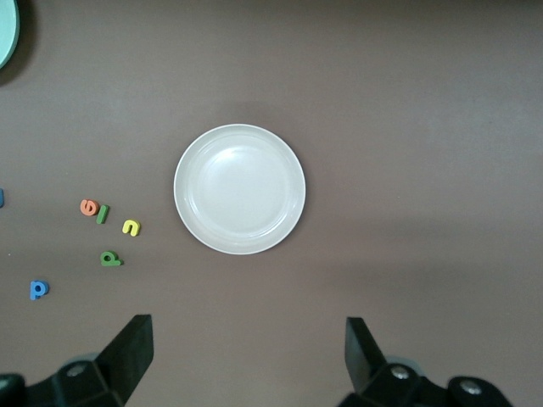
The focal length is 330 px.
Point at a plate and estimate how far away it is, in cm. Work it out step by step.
Position in the image: (240, 181)
Edges: (174, 189), (305, 189)
Size in the image = 305 - 174 = 131 px
True size: about 19.7 cm
Distance from the camera = focal length * true size / size in the image = 330 * 19.7 / 131 = 49.6 cm
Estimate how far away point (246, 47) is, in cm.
48.8
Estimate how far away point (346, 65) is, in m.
0.488
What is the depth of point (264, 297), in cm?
54.4
